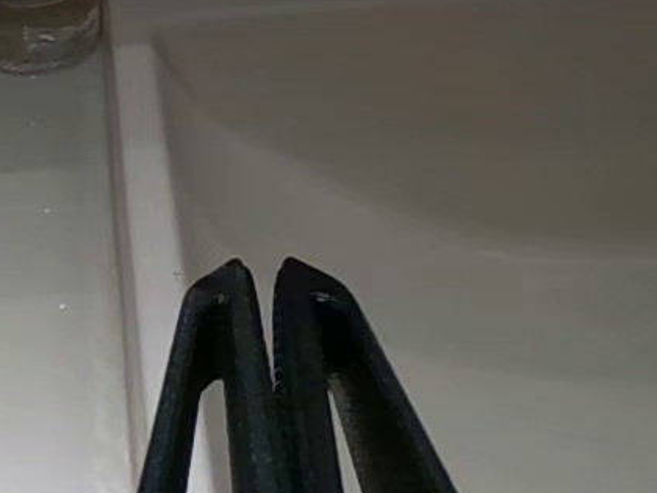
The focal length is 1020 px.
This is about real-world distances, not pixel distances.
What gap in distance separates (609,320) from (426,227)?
90mm

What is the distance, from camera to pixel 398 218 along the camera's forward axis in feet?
1.532

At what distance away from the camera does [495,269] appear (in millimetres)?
474

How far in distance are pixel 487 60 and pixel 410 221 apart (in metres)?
0.076

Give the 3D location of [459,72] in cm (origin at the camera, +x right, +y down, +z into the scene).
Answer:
(5.3, -7.3, 45.1)

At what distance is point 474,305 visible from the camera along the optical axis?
45.7 cm

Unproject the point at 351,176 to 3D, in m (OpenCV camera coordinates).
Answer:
(0.008, -0.030, 0.457)

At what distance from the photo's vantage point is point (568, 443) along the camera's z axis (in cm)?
41.5

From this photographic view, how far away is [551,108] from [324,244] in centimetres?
11.6

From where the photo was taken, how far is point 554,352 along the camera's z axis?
44.9cm

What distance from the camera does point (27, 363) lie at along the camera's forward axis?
1.114 ft

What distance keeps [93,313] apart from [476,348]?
168 mm

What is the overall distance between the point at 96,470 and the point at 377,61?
0.713ft

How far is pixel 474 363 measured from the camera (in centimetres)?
43.4

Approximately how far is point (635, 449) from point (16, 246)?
25.9 cm

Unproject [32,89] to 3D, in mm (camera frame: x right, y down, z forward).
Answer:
(-137, -72, 460)

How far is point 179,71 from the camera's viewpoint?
0.415 meters

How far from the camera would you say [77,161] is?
0.425 m
